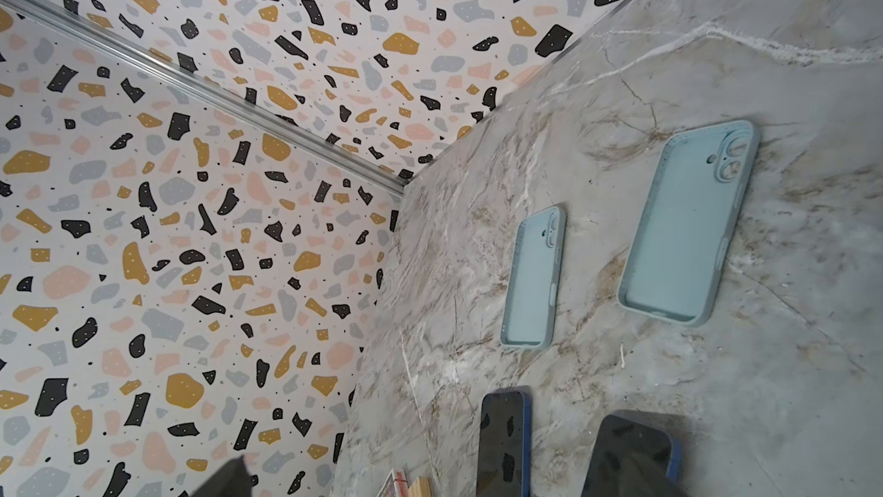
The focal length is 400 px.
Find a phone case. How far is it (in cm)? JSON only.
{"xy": [670, 277], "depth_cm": 31.6}
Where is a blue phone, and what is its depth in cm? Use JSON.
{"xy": [506, 407], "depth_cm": 41.2}
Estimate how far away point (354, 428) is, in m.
0.761
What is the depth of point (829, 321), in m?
0.226
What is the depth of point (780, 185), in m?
0.271
